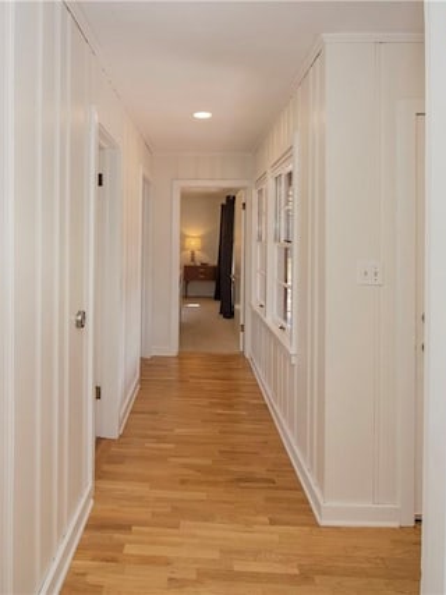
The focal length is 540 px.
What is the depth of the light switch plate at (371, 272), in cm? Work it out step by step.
Edges: (358, 273), (382, 273)
Actual size ≈ 12.0 cm
Size in pixels = 382 − 358 = 24 px
Distance from the camera = focal length × actual size / size in pixels = 540 × 12.0 / 24 = 270.0 cm
